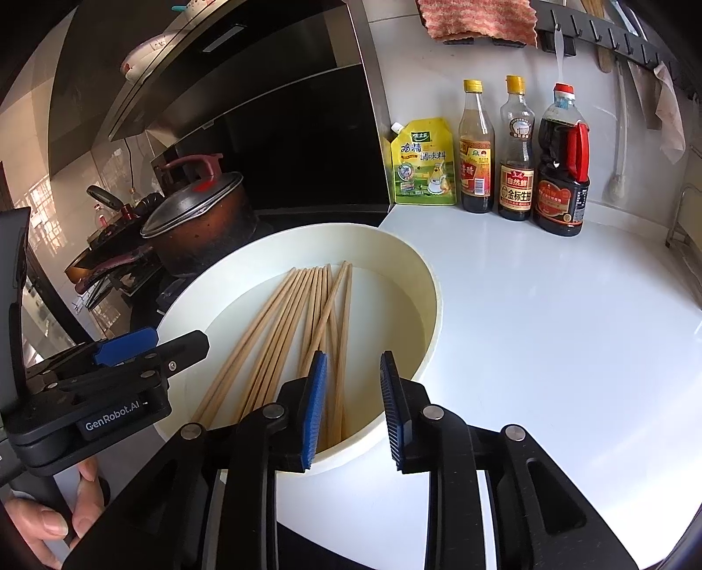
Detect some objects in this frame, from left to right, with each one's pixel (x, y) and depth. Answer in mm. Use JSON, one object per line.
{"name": "brown cooking pot", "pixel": [206, 220], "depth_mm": 319}
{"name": "wooden chopstick", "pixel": [249, 337], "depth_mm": 284}
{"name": "wooden chopstick", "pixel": [250, 393], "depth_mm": 228}
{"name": "wooden chopstick", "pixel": [291, 331], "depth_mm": 276}
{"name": "wooden chopstick", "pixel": [295, 300], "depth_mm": 312}
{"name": "wooden chopstick", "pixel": [338, 415], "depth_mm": 197}
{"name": "white bowl", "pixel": [396, 306], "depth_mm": 277}
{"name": "yellow seasoning pouch", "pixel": [422, 150], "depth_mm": 458}
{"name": "glass bottle yellow cap", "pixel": [473, 86], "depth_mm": 297}
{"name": "soy sauce bottle", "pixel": [477, 132], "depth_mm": 350}
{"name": "soy sauce bottle", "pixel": [516, 174], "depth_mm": 348}

